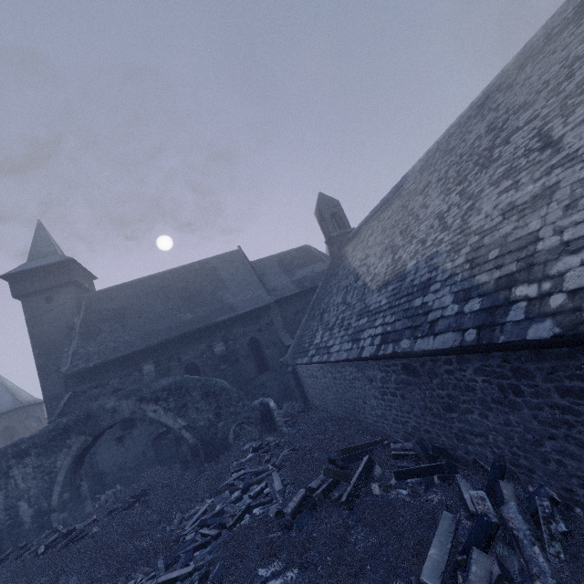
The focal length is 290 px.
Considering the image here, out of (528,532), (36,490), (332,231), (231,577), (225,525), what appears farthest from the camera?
(332,231)

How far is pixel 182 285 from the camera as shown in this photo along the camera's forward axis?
74.4 ft

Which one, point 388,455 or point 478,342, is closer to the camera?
point 478,342

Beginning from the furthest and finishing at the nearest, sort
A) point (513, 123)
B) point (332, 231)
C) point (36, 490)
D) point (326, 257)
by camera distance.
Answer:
point (326, 257), point (332, 231), point (36, 490), point (513, 123)

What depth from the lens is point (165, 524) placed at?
30.5 feet

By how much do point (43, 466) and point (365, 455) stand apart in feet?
46.4

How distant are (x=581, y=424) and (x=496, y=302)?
183 cm

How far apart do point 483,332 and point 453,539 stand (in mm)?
3191

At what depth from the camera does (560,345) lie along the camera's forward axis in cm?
348

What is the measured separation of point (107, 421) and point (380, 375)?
1278cm

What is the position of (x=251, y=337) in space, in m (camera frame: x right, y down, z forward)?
(-2.82, 3.13, 20.25)

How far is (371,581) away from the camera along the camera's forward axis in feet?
14.7

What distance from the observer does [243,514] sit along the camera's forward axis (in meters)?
8.09

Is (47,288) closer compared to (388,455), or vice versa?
(388,455)

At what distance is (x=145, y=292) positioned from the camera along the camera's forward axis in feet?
73.0

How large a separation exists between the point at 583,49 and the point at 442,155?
466cm

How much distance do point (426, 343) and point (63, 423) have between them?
15.8 m

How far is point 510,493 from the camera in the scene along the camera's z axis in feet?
14.9

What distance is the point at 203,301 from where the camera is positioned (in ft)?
69.5

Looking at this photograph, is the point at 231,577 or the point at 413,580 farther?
the point at 231,577

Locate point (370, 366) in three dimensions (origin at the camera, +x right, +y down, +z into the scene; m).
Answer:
(2.31, 2.17, 8.53)

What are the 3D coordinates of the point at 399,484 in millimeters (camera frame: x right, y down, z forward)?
(2440, 4392, 6645)

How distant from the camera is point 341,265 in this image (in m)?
17.1
